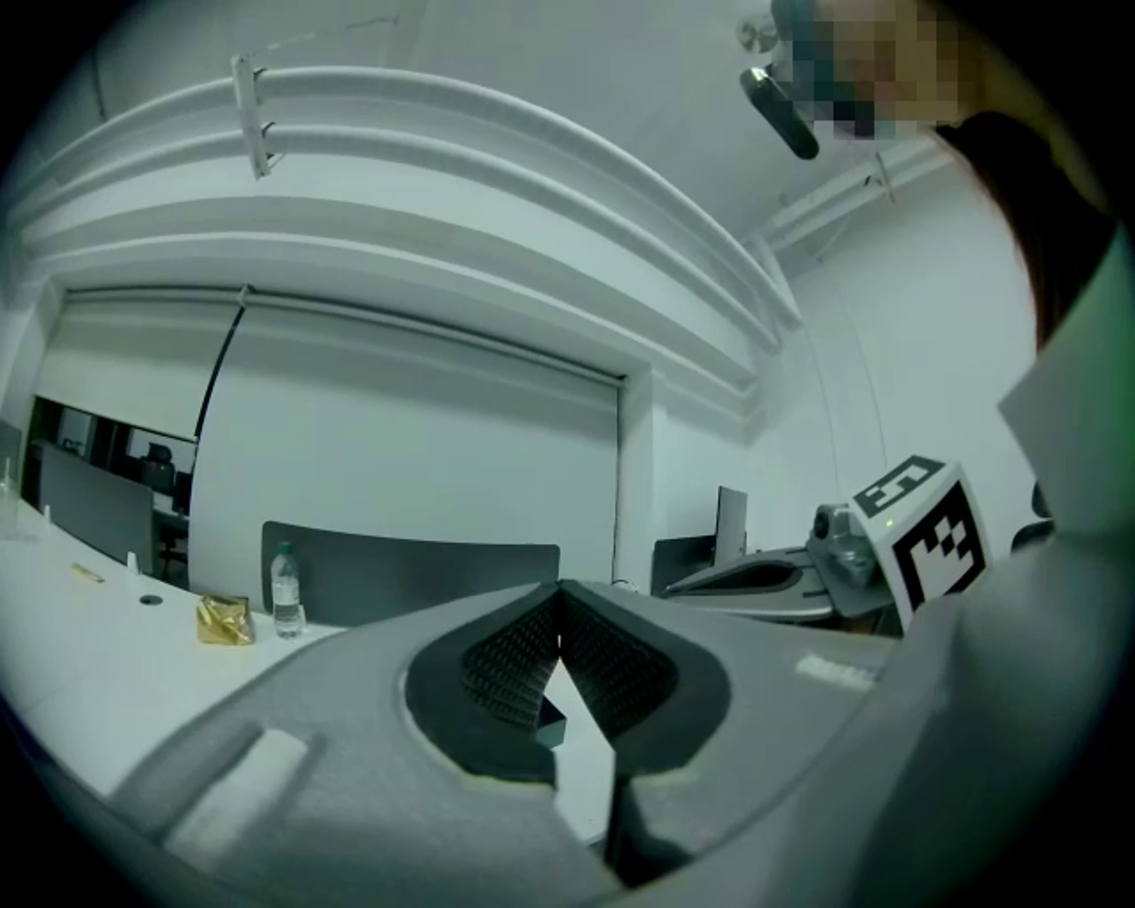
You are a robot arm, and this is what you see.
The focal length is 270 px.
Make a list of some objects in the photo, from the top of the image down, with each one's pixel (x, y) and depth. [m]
1. white roller blind: [327, 422]; 0.752 m
2. computer monitor: [731, 515]; 0.995 m
3. gray desk divider panel: [346, 579]; 0.512 m

